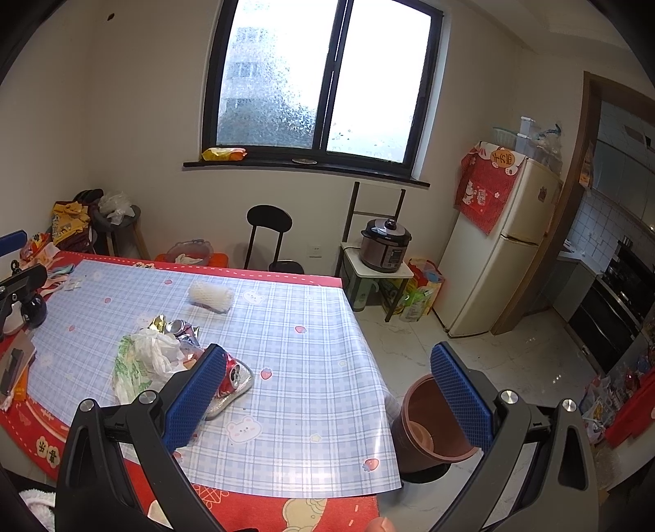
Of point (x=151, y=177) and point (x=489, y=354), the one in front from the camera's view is point (x=151, y=177).
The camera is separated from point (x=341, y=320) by 668 mm.
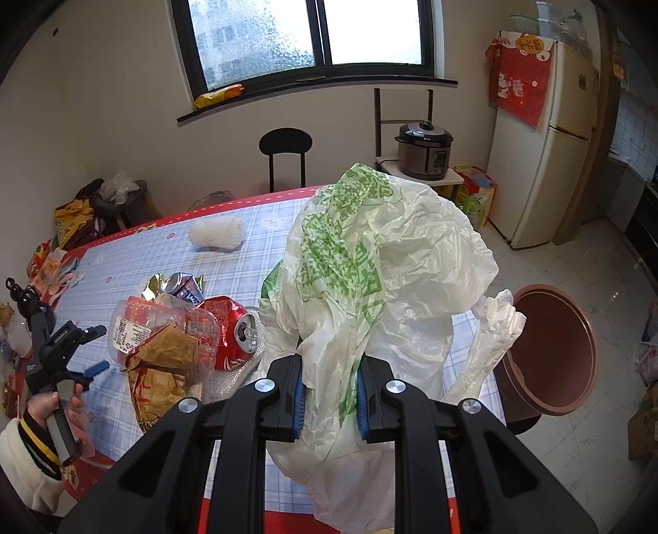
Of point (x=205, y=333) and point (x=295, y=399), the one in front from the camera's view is point (x=295, y=399).
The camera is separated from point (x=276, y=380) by 86 mm.
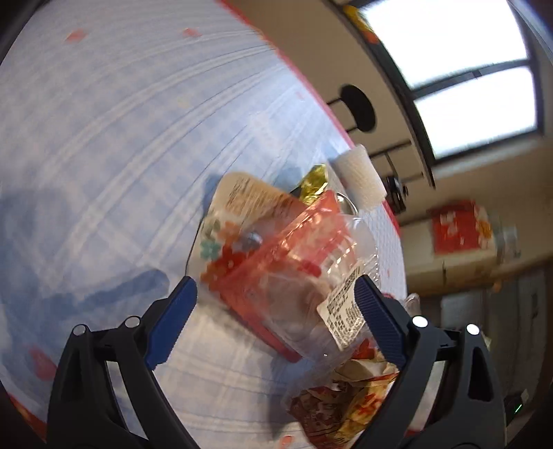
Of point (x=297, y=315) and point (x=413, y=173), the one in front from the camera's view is point (x=297, y=315).
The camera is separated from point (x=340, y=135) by 442 mm.
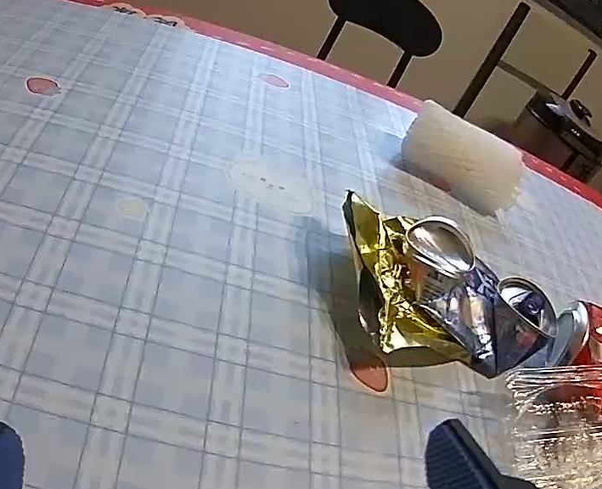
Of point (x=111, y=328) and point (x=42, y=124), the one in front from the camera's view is point (x=111, y=328).
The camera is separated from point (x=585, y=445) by 285 mm.
